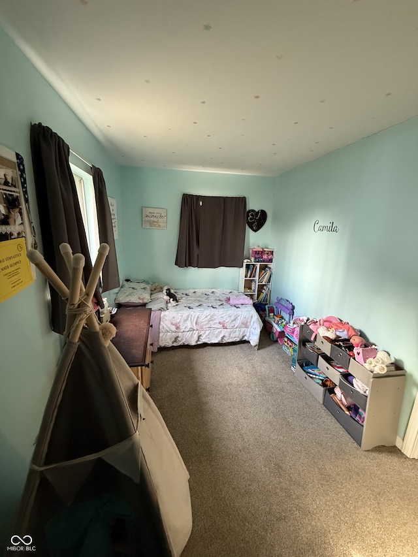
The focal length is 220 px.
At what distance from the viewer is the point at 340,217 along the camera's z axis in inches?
89.3

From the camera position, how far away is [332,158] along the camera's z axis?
237cm

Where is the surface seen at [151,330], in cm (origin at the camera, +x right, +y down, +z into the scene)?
(-72, 65, 282)

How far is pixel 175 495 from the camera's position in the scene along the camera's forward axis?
3.49 feet

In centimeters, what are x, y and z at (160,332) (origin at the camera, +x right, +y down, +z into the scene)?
(-62, 69, 287)

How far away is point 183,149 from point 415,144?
79.4 inches

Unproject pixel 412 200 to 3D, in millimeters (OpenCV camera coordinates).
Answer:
(1448, -553, 1600)

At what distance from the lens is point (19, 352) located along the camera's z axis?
1.01m

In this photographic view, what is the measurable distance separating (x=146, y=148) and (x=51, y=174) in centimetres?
166

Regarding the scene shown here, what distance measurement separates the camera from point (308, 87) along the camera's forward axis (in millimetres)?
1284

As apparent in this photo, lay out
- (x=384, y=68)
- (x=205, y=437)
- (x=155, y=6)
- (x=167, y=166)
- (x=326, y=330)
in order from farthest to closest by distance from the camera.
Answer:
(x=167, y=166) → (x=326, y=330) → (x=205, y=437) → (x=384, y=68) → (x=155, y=6)

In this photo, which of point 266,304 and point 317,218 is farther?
point 266,304

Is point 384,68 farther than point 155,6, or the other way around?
point 384,68

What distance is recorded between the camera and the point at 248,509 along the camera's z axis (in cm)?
131

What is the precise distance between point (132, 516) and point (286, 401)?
5.79 ft

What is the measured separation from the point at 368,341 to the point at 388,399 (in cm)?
47

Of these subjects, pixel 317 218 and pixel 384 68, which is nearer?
pixel 384 68

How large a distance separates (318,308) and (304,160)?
1.80 meters

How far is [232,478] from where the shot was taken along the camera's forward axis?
1478mm

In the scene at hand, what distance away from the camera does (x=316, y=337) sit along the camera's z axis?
225 centimetres

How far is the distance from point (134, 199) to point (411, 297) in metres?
3.44

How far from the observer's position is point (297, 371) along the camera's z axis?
8.21 ft

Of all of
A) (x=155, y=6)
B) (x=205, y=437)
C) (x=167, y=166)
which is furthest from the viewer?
(x=167, y=166)
